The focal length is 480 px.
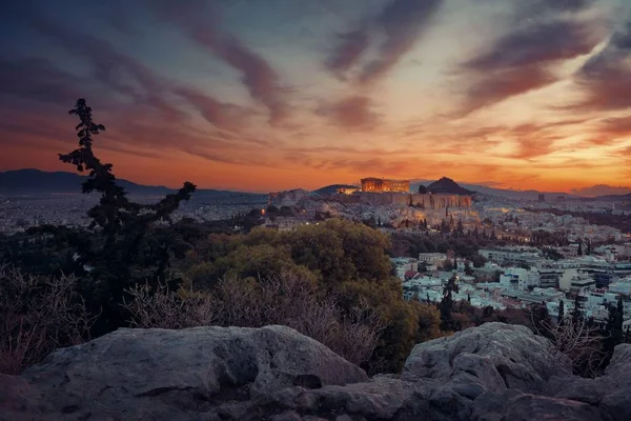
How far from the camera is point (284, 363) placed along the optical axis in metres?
3.70

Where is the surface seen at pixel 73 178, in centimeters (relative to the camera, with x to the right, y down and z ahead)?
(-3882, -514, 7700)

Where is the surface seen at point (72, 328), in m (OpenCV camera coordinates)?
(-3.29, 1.60, 6.49)

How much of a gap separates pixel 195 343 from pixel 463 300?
32.2 metres

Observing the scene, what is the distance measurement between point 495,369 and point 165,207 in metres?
6.88

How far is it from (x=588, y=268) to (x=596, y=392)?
5894 cm

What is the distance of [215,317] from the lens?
662 centimetres

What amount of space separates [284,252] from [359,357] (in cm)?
678

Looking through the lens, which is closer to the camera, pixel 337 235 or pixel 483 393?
pixel 483 393

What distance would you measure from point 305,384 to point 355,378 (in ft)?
2.11

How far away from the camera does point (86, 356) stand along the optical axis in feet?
11.8

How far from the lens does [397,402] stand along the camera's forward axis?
3.16 m

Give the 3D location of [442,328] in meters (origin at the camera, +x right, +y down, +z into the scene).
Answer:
(5.53, 5.17, 21.00)

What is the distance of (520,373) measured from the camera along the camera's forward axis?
381cm

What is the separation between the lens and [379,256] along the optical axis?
13547mm

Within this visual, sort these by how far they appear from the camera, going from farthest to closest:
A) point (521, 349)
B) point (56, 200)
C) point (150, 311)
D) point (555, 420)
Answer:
point (56, 200) > point (150, 311) > point (521, 349) > point (555, 420)

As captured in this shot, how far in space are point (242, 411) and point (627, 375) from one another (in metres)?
2.40

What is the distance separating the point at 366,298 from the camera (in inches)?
401

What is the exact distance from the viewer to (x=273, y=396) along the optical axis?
3.04 meters

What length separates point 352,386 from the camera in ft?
11.4

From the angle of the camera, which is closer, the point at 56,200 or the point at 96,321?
the point at 96,321

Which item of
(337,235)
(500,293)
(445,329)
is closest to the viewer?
(337,235)

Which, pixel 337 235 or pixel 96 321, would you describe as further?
pixel 337 235
